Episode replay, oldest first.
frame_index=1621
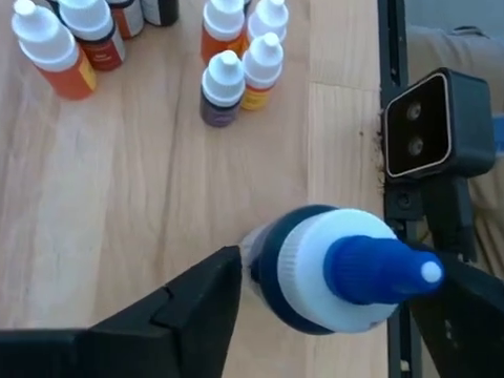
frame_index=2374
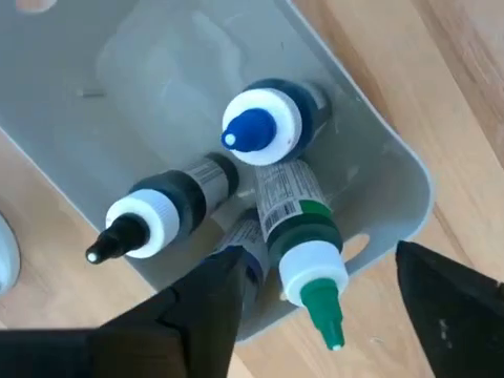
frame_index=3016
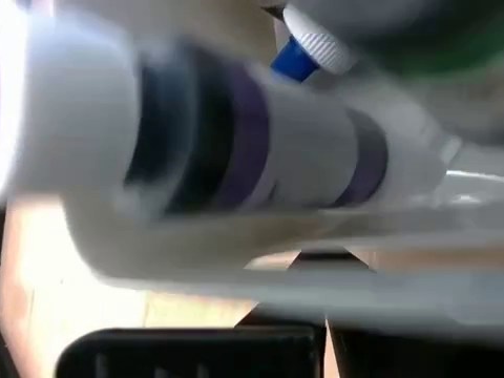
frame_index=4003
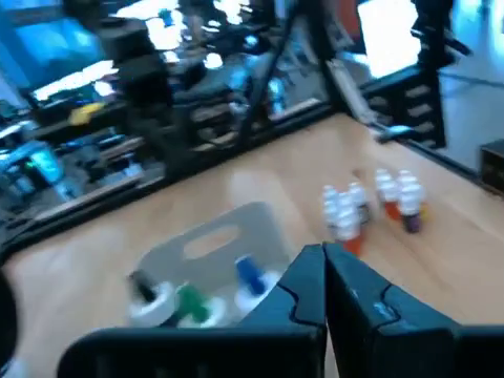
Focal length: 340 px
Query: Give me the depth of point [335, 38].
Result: approx. 25.5 in
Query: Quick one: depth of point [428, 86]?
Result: approx. 28.1 in
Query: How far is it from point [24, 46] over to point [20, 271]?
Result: approx. 33.0 in
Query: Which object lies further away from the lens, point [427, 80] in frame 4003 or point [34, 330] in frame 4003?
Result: point [427, 80] in frame 4003
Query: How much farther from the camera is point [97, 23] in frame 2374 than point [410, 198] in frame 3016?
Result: 4.0 in
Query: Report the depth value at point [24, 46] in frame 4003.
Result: approx. 45.1 in
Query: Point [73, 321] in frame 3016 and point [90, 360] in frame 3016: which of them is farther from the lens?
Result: point [73, 321] in frame 3016
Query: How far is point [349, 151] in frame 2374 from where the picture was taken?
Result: approx. 8.1 in
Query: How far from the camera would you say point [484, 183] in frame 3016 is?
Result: approx. 4.2 in
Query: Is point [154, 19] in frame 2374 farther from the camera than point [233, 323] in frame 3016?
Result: yep
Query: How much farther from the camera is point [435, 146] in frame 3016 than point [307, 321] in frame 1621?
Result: 1.4 in
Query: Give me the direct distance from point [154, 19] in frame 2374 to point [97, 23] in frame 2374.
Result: approx. 1.5 in
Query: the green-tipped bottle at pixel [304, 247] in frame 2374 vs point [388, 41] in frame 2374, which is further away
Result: point [388, 41] in frame 2374
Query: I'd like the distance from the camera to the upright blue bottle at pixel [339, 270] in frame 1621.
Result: approx. 2.5 in
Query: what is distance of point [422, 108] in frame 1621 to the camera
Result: approx. 6.0 in
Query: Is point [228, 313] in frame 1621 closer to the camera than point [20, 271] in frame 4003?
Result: yep
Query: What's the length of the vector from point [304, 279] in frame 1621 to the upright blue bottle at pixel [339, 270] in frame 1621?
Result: approx. 0.3 in
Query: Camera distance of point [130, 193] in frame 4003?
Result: approx. 28.4 in
